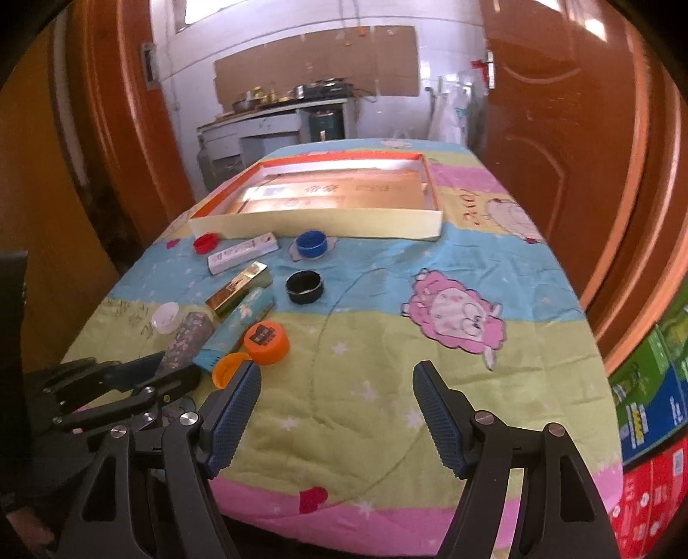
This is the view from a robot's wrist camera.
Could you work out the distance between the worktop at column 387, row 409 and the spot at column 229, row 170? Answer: 90.3 in
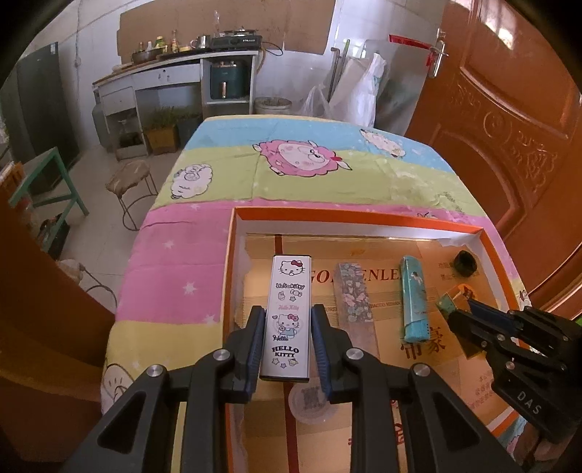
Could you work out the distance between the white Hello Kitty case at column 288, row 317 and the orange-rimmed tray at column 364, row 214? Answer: 4.6 in
